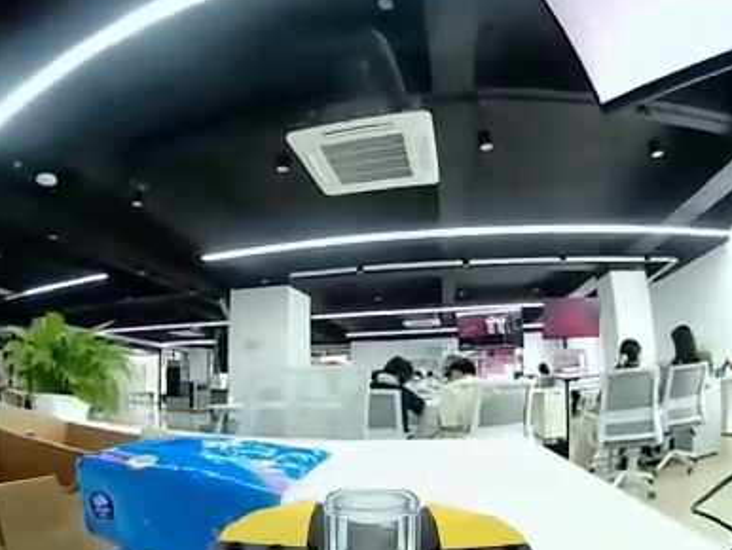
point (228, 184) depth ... 3.374 metres.
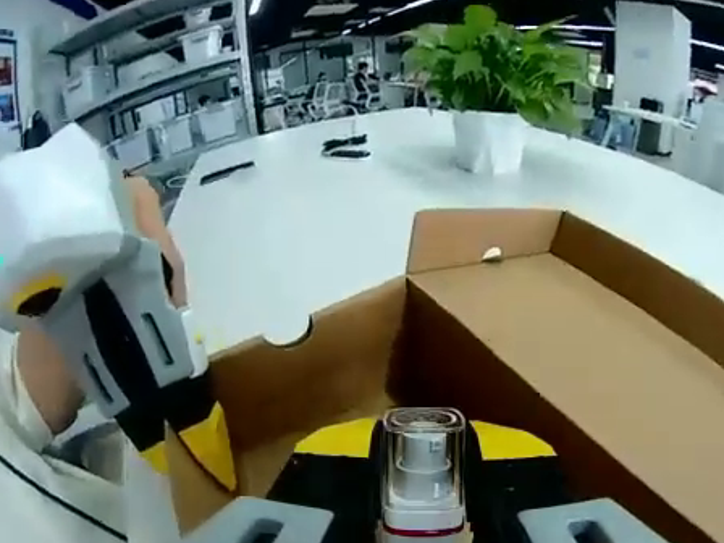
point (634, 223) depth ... 0.406 metres.
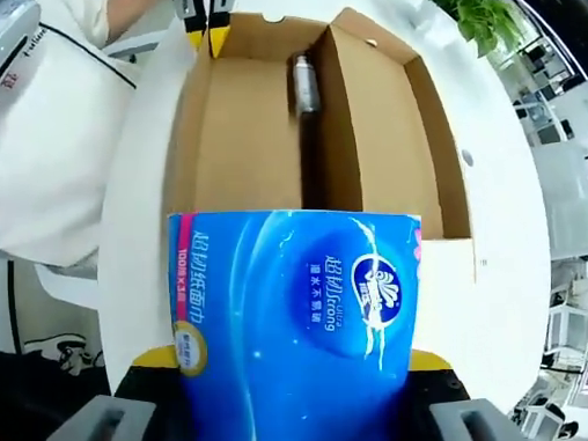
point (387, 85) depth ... 0.276 metres.
